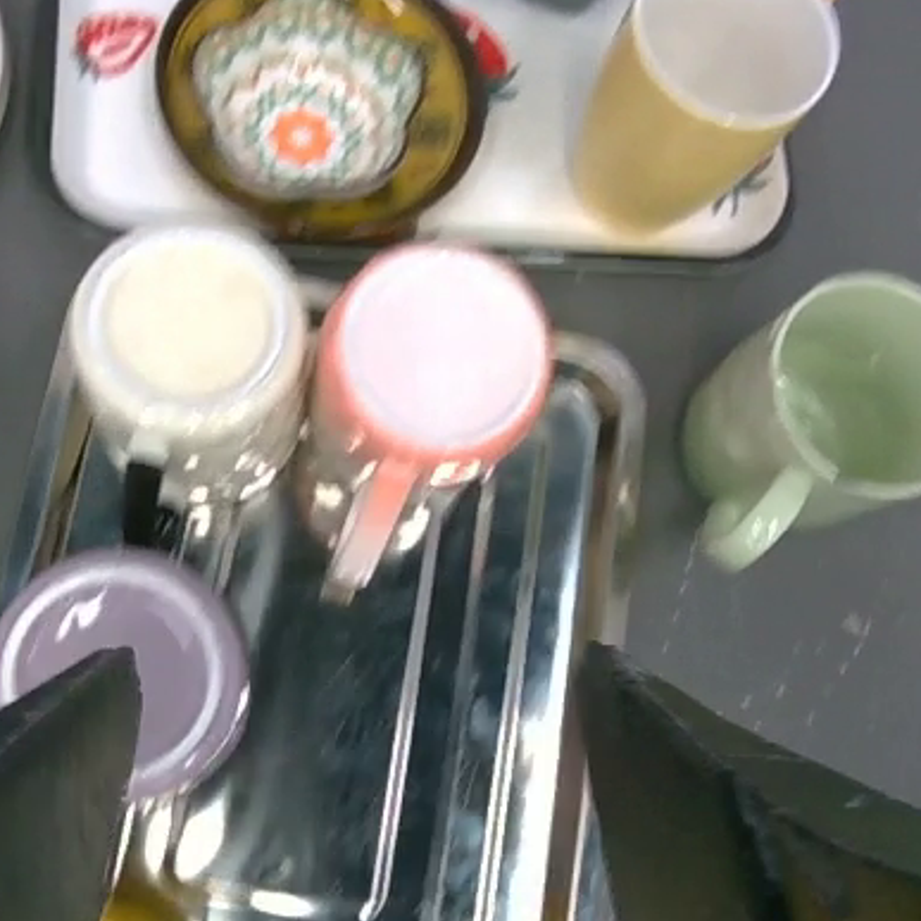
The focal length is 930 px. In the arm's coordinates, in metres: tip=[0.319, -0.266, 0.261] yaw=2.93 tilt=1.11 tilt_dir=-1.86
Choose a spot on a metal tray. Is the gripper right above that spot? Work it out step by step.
Metal tray: at (379, 881)
Spot straight below the gripper: (274, 731)
Offset right in the image ≈ 0.043 m
Offset up in the image ≈ -0.059 m
Image right, in the arm's axes = (cos(yaw), sin(yaw)) = (cos(2.93), sin(2.93)) = (-0.978, 0.210)
Image up, in the arm's axes = (-sin(yaw), cos(yaw)) = (-0.210, -0.978)
Move = offset right × image right + offset up × image up = 0.043 × (-0.978, 0.210) + (-0.059) × (-0.210, -0.978) = (-0.030, 0.067) m
New position = tip + move = (0.319, -0.266) + (-0.030, 0.067) = (0.289, -0.199) m
Distance to move = √((-0.030)² + 0.067²) = 0.073 m
Lined up (within 0.02 m)? 0.073 ≥ 0.02, so no
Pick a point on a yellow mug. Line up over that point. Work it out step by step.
Yellow mug: at (719, 63)
Spot straight below the gripper: (274, 731)
Offset right in the image ≈ 0.167 m
Offset up in the image ≈ 0.258 m
Image right, in the arm's axes = (cos(yaw), sin(yaw)) = (cos(2.93), sin(2.93)) = (-0.978, 0.210)
Image up, in the arm's axes = (-sin(yaw), cos(yaw)) = (-0.210, -0.978)
Move = offset right × image right + offset up × image up = 0.167 × (-0.978, 0.210) + 0.258 × (-0.210, -0.978) = (-0.218, -0.217) m
New position = tip + move = (0.319, -0.266) + (-0.218, -0.217) = (0.101, -0.483) m
Distance to move = √((-0.218)² + (-0.217)²) = 0.308 m
Already lined up (within 0.02 m)? 0.308 ≥ 0.02, so no
